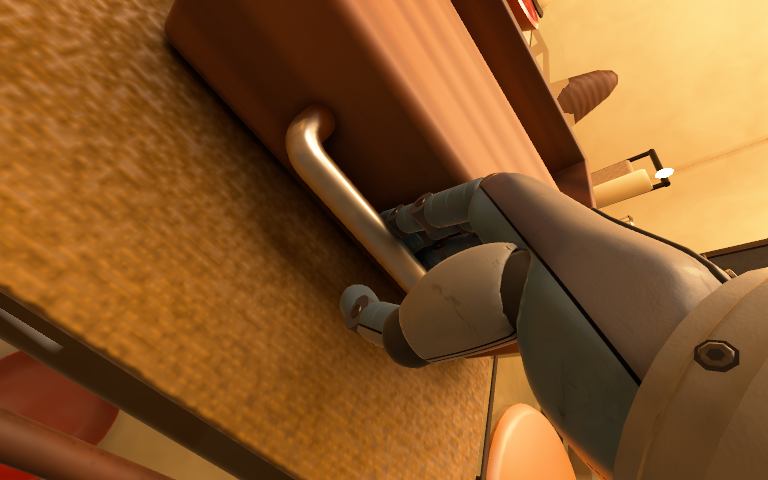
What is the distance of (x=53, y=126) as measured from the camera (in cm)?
12.8

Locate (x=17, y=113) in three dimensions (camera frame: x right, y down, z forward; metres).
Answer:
(-0.128, -0.044, 0.122)

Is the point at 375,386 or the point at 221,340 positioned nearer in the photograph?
the point at 221,340

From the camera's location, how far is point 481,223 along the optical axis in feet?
0.332

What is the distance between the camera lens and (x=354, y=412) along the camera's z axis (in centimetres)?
18.5

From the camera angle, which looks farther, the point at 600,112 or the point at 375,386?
the point at 600,112

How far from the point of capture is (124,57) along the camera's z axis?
15.5 cm

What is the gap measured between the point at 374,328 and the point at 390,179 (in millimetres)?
89

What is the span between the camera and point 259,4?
0.143 metres

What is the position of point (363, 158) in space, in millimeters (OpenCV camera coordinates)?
(-10, -41, 176)

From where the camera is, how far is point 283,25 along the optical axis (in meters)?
0.146

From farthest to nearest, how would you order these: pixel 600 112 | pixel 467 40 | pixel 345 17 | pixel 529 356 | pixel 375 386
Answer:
pixel 600 112
pixel 467 40
pixel 375 386
pixel 345 17
pixel 529 356

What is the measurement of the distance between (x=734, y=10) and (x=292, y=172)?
12.633ft

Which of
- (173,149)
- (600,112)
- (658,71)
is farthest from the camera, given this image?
(600,112)

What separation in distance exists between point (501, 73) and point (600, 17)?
334.8 cm

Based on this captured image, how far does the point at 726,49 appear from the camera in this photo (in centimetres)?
267.7

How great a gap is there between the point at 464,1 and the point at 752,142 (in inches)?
163.20

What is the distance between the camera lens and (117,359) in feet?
0.397

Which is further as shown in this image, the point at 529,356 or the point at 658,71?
the point at 658,71

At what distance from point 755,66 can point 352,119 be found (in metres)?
4.036

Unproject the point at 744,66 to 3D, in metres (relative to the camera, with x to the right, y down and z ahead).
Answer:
(2.799, -1.347, 2.706)

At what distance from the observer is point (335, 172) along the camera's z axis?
15.4 centimetres

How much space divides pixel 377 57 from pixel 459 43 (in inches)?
4.25
